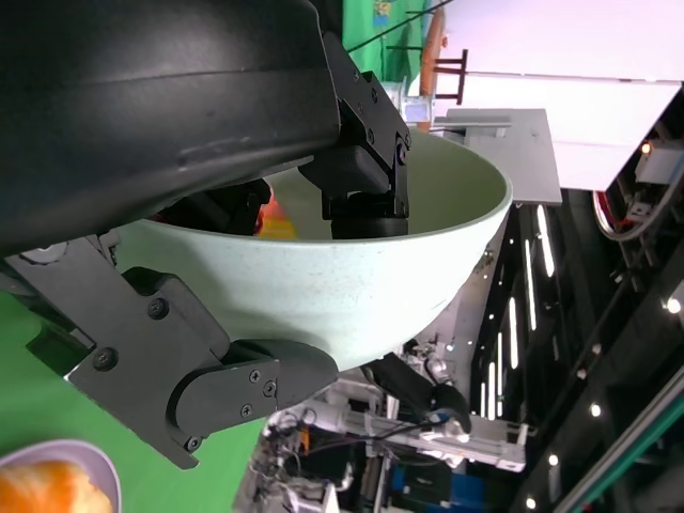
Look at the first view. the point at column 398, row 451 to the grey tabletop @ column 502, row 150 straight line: 2.12 metres
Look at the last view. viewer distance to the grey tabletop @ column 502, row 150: 1.31 metres
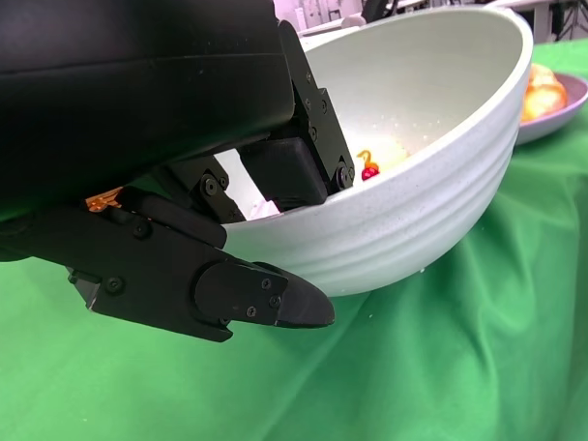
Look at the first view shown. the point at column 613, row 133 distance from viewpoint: 1.90 metres
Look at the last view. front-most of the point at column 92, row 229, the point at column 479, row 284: The point at column 92, row 229
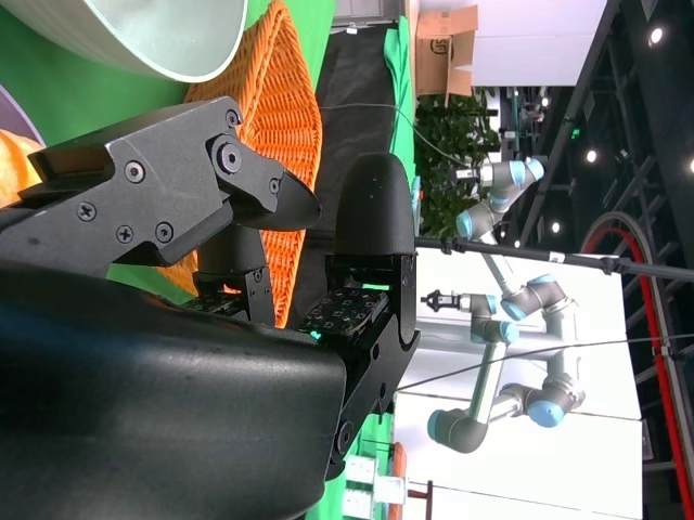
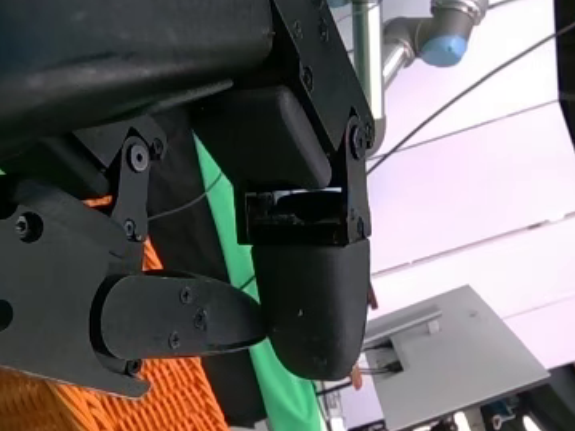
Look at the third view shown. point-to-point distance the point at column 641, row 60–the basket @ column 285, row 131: 4.61 metres
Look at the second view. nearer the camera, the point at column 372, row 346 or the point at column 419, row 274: The point at column 372, row 346
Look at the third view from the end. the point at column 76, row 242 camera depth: 0.07 metres
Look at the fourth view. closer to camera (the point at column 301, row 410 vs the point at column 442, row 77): The point at column 301, row 410
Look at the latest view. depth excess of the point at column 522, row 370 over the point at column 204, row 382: 0.87 metres
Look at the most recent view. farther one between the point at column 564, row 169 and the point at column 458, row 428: The point at column 458, row 428
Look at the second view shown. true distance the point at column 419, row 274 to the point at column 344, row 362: 0.07 metres
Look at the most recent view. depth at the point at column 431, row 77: 1.95 metres
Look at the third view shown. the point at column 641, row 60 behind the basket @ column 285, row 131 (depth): 3.31 metres
